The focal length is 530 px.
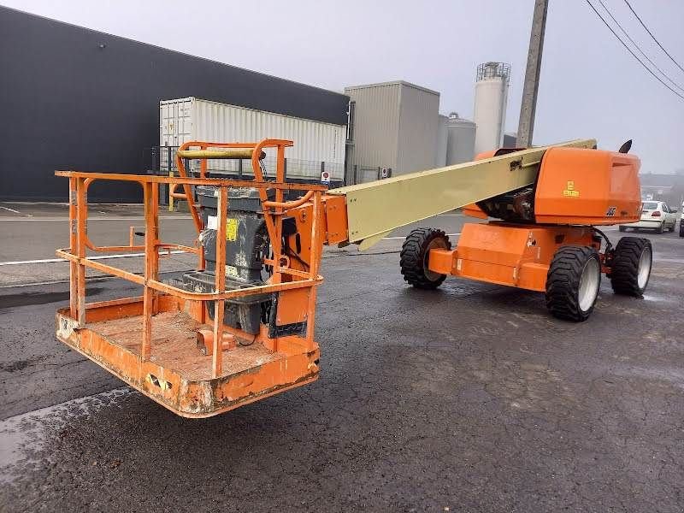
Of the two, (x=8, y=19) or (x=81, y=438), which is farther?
(x=8, y=19)

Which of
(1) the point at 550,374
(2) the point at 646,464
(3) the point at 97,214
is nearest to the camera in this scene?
(2) the point at 646,464

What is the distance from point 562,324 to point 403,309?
206 centimetres

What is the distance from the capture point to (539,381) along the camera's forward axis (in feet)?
15.8

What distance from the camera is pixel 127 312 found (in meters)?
4.48

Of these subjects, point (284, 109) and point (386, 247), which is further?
point (284, 109)

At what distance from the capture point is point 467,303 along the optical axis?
7754 millimetres

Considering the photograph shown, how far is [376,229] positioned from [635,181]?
17.5 feet

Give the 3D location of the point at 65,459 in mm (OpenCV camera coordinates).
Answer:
(-1639, 1204, 3125)

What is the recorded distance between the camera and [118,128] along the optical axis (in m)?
22.4

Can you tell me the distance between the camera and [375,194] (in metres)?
4.74

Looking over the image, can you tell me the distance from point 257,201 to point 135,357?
4.42 feet

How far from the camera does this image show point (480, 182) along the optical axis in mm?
6598

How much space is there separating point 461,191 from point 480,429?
317 centimetres

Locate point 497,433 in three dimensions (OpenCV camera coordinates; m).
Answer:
(1.11, 1.26, 3.77)

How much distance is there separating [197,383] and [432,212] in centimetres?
347

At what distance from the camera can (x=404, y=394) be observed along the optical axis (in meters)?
4.36

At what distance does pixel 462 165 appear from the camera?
6254 millimetres

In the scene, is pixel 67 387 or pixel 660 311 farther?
pixel 660 311

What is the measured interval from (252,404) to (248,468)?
0.88 meters

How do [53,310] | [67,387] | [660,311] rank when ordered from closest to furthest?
[67,387] < [53,310] < [660,311]

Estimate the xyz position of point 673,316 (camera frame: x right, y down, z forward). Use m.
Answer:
(4.83, 0.88, 7.69)

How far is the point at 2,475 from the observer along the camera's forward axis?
293 cm
